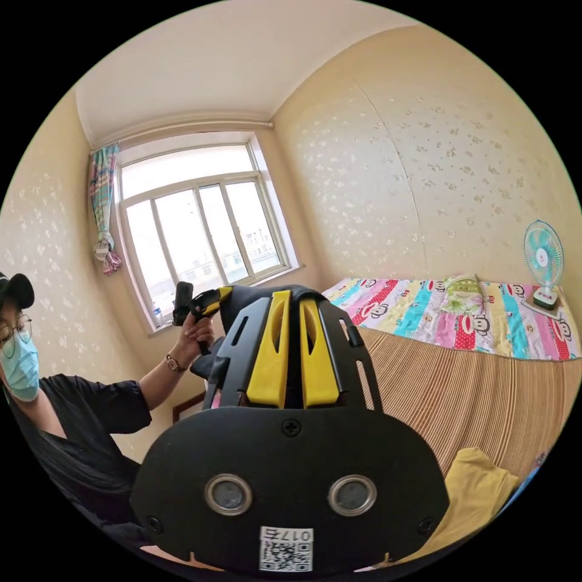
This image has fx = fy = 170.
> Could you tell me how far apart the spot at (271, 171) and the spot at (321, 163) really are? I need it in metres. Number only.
0.66
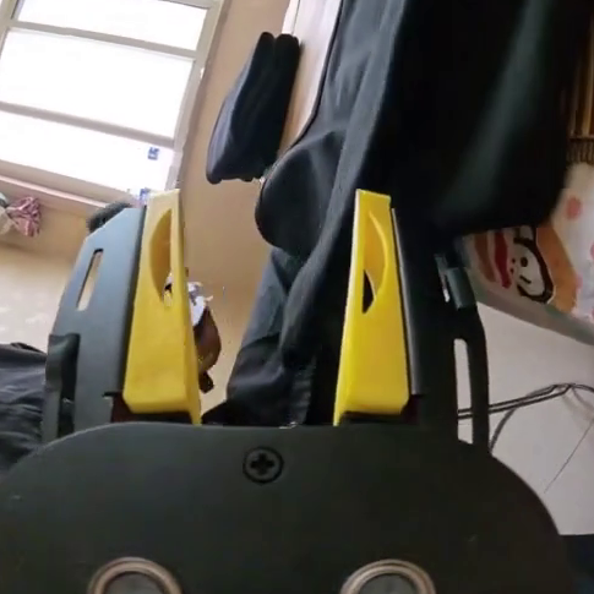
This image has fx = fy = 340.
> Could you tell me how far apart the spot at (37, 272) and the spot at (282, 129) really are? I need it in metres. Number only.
1.37
